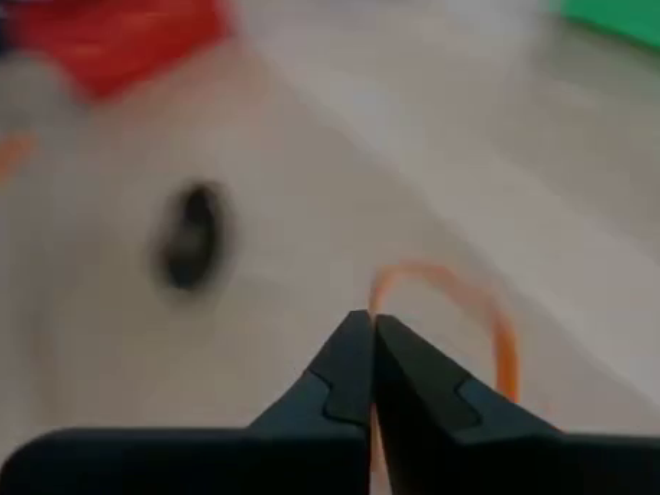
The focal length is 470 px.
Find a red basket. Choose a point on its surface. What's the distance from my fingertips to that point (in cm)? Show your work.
Where the fingertips would meet: at (377, 329), depth ≈ 10.9 cm
Red basket: at (114, 32), depth ≈ 32.5 cm
Forward = object depth - fingertip depth = 32.5 - 10.9 = 21.6 cm
Right of the fingertips ≈ -16.4 cm
Down from the fingertips ≈ -17.2 cm
Straight-line distance = sqrt(forward^2 + right^2 + down^2) = sqrt(21.6^2 + (-16.4)^2 + (-17.2)^2) = 32.1 cm
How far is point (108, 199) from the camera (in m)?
0.274
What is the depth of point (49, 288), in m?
0.240
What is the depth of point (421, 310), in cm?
18.6
